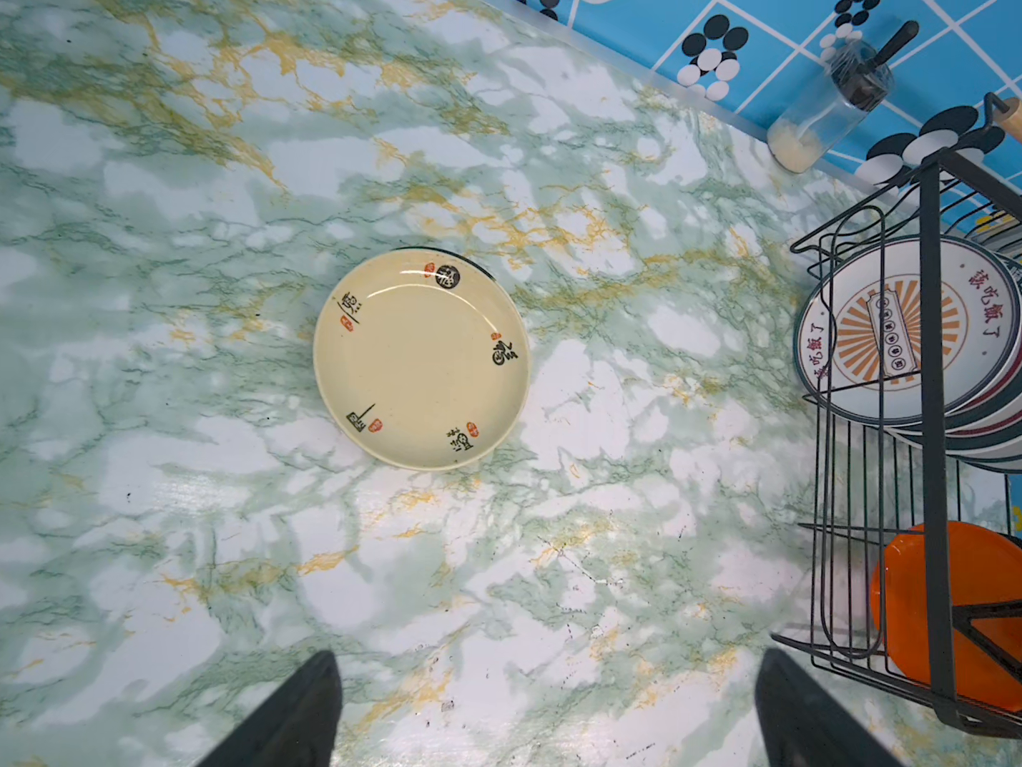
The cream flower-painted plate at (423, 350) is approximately 6.1 in in width.
